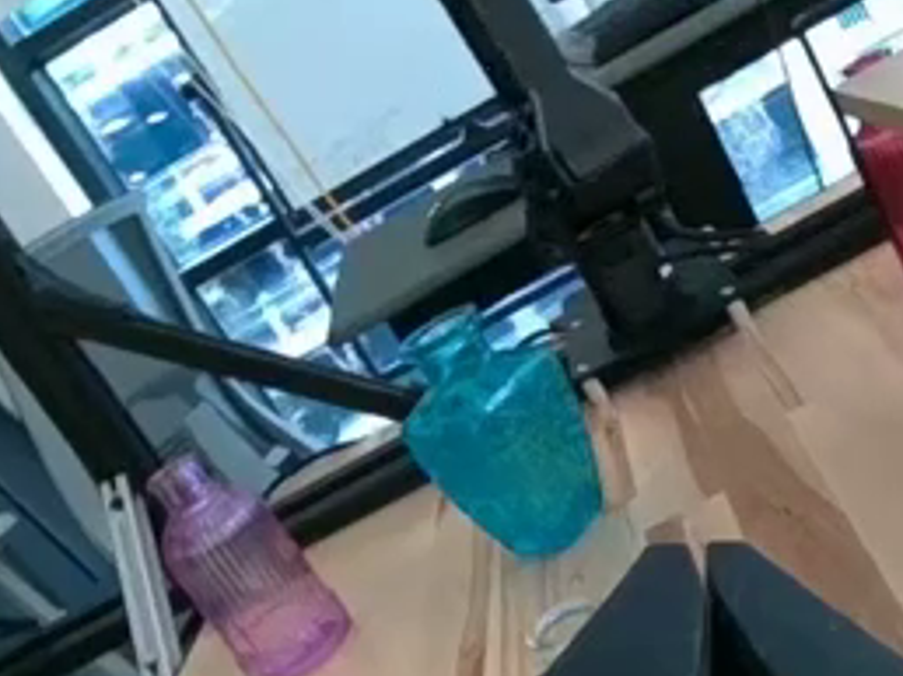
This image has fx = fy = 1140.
Operator: After a quarter turn counterclockwise, is the pink vase at pixel 232,555 below or above the teal-blue vase at pixel 495,425?
Robot: below
Operator: If one person said the teal-blue vase at pixel 495,425 is left of the pink vase at pixel 232,555 and another said the pink vase at pixel 232,555 is left of the teal-blue vase at pixel 495,425, which claim would be right, the first claim or the second claim?
Robot: the second claim
